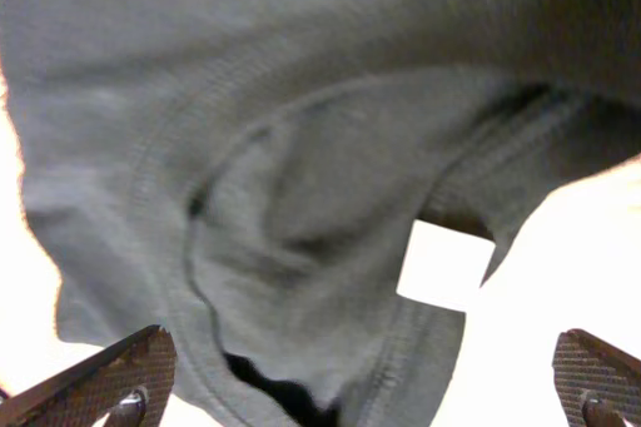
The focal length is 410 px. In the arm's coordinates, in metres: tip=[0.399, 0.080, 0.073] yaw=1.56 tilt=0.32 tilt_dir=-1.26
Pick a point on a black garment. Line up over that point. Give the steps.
Black garment: at (262, 115)
Where the gripper would land: (423, 196)
Gap right in the image ≈ -0.066 m
Gap up in the image ≈ 0.025 m
Image right, in the arm's axes = (cos(yaw), sin(yaw)) = (cos(1.56), sin(1.56)) = (0.011, 1.000)
Image up, in the arm's axes = (-sin(yaw), cos(yaw)) = (-1.000, 0.011)
Move = gap right * image right + gap up * image up = -0.066 * (0.011, 1.000) + 0.025 * (-1.000, 0.011) = (-0.026, -0.066) m
Target = tip + move = (0.399, 0.080) + (-0.026, -0.066) = (0.373, 0.014) m
Distance to move = sqrt((-0.026)^2 + (-0.066)^2) = 0.071 m
Lined up before the move (within 0.02 m)? 0.071 >= 0.02, so no
